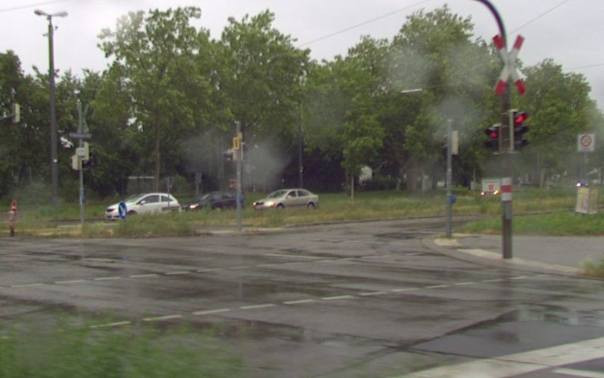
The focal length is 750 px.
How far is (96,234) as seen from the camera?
77.4 ft

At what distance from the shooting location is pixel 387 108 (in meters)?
64.8

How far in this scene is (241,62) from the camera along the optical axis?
176 ft

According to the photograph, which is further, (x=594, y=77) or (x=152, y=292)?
(x=594, y=77)

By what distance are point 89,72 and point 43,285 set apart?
50.0 m

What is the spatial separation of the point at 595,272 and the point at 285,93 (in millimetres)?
40211

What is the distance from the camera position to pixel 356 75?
6135cm

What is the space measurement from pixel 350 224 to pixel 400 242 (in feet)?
31.4

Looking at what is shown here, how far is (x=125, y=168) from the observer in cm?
5549

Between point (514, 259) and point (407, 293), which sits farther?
point (514, 259)

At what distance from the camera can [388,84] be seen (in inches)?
2789

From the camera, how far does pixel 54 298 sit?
34.1 ft

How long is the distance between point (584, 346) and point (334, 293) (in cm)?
1851

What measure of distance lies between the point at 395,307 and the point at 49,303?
466cm

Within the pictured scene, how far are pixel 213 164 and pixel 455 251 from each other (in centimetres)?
4839

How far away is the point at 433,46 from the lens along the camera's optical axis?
207 ft

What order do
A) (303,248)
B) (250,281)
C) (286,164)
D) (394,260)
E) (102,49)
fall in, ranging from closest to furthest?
1. (250,281)
2. (394,260)
3. (303,248)
4. (102,49)
5. (286,164)

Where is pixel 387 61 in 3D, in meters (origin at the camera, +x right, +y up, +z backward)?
(7.43, 10.94, -66.85)

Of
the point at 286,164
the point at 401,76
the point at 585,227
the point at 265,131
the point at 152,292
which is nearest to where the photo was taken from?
the point at 152,292

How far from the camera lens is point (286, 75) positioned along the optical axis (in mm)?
53997

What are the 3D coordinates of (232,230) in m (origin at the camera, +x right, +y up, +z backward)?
(-2.45, -1.40, -26.08)

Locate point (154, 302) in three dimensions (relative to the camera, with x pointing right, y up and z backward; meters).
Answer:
(-2.03, -1.51, -10.05)

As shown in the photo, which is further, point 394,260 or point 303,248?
point 303,248
